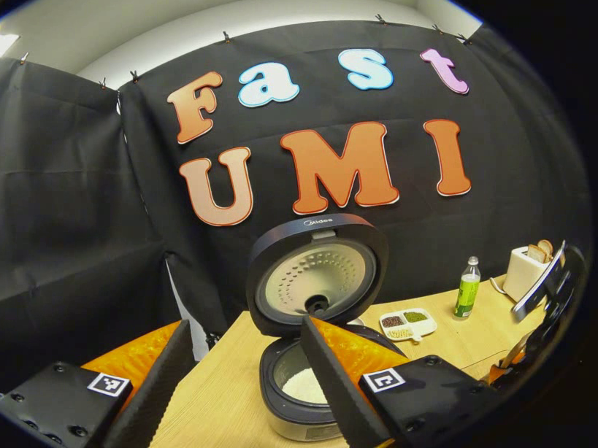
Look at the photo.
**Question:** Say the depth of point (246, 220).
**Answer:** About 33.3 inches

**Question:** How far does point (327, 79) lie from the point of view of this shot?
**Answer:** About 27.8 inches

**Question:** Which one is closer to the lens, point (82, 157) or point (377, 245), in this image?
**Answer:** Point (377, 245)

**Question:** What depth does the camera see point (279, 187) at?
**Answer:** About 31.3 inches

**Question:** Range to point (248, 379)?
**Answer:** About 17.5 inches

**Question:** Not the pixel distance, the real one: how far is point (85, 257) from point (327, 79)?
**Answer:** About 43.7 inches

